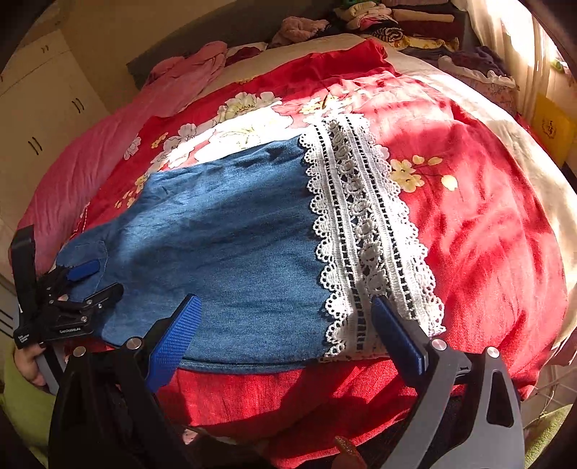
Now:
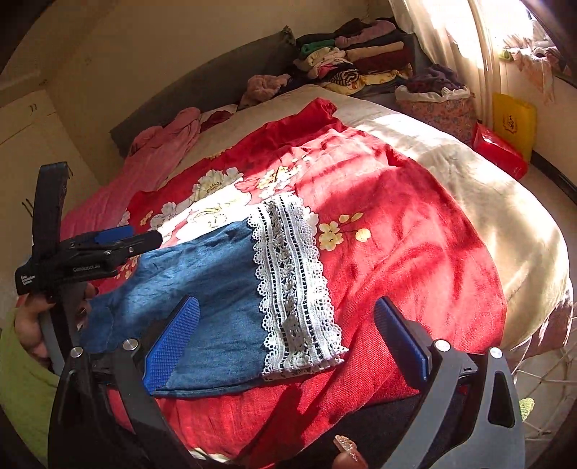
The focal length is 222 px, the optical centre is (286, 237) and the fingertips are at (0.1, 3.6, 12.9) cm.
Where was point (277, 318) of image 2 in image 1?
[346, 273]
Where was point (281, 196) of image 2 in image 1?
[347, 117]
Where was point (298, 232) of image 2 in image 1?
[373, 160]
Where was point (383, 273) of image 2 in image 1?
[478, 233]
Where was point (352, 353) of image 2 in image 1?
[449, 334]
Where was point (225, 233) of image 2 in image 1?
[265, 152]
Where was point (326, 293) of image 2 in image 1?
[423, 248]
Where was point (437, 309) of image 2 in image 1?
[530, 289]
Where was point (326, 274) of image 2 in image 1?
[411, 220]
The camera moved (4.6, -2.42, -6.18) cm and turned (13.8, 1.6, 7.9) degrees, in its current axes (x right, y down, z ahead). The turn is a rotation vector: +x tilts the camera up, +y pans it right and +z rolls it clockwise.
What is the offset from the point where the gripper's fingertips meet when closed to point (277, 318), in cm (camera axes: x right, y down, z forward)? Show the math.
In image 1: (346, 273)
Lens distortion: small
With the camera's turn undone = (346, 273) rotated by (-13.8, -1.6, -7.9) degrees = (352, 322)
Parallax in x = 352 - 277 = 75 px
Pixels from centre = 352 - 286 = 66 px
Depth = (focal length * move right - pixels from centre * move ahead) / parallax = (222 * 4.6 - 66 * (-6.18)) / 75 = (1021.2 - (-407.88)) / 75 = 1429.08 / 75 = 19.1 cm
Right of the camera ~ -0.8 cm
Down from the camera ~ 7.3 cm
Offset = (right, down, depth) - fingertips = (-0.8, 7.3, 19.1) - (0.1, 3.6, 12.9) = (-0.9, 3.7, 6.2) cm
If I closed now, would that point be between the fingertips? no
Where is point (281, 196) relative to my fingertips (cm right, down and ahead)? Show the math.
In image 1: (347, 117)
Lens distortion: too large to triangulate
Depth by eye ~ 26.9 cm
Right of the camera = (x - centre x) * depth / focal length = (281 - 286) * 26.9 / 222 = -0.6 cm
Down from the camera = (y - centre y) * depth / focal length = (196 - 237) * 26.9 / 222 = -5.0 cm
Offset = (right, down, depth) - fingertips = (-0.6, -5.0, 26.9) - (0.1, 3.6, 12.9) = (-0.7, -8.6, 14.0) cm
If I closed now, would that point be between the fingertips? no
